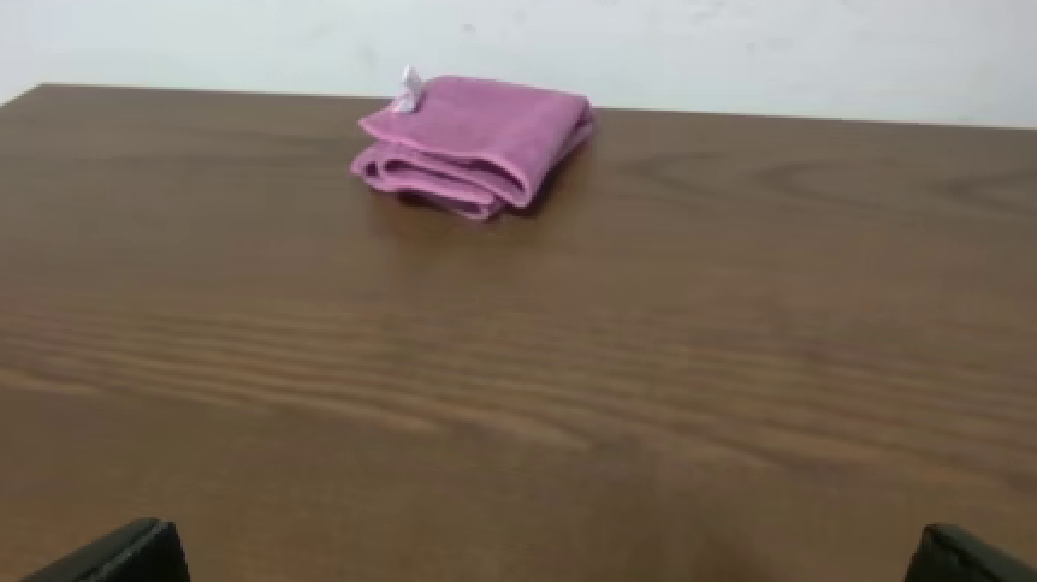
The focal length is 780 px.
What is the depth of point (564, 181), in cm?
51.3
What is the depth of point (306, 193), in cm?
50.8
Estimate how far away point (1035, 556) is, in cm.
27.4
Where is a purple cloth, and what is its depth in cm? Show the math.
Position in the image: (467, 152)
Edges: (367, 131), (560, 163)
Size in pixels = √((560 − 367)² + (163 − 131)²) = 196 px
Real size ≈ 11.8 cm
Distance from the camera = focal length × real size ÷ size in pixels = 780 × 11.8 ÷ 196 = 47.0 cm
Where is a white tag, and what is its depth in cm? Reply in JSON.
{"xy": [407, 102], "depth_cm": 50.1}
